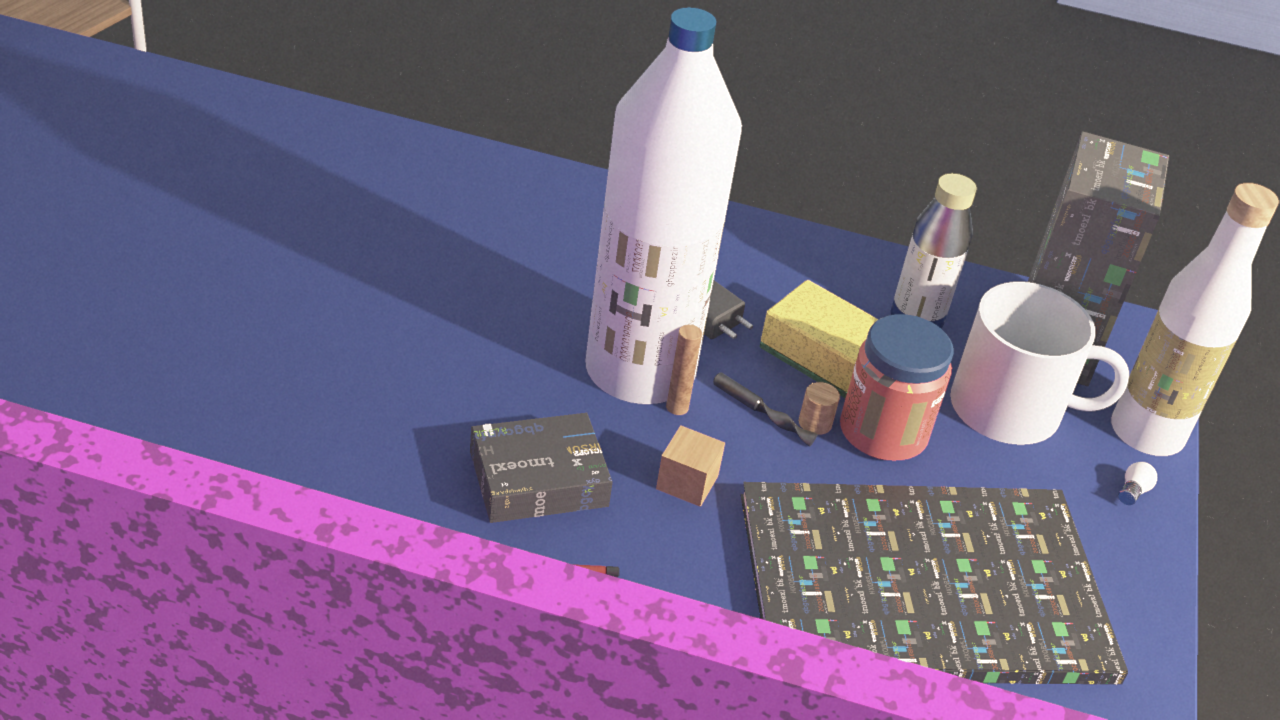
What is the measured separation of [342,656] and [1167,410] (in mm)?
855

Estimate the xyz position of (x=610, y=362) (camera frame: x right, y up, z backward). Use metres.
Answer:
(-0.022, -0.002, -1.192)

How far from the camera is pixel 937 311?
129.4 centimetres

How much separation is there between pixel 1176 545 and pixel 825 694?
0.786 metres

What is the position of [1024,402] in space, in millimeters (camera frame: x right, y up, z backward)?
(293, -32, -1193)

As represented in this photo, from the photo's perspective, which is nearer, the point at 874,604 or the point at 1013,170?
the point at 874,604

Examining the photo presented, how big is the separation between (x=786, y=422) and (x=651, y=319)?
0.454 ft

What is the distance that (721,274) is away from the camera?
1.338m

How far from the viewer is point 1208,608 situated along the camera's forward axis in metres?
2.040

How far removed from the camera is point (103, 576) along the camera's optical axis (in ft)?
1.696

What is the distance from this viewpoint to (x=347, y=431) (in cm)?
115.2

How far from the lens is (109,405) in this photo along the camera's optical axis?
1144 mm

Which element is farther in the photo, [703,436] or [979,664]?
[703,436]

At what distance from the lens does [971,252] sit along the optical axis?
2556 millimetres

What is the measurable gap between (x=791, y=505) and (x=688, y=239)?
0.205 metres

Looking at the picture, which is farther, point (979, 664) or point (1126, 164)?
point (1126, 164)

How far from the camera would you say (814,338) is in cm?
122.9
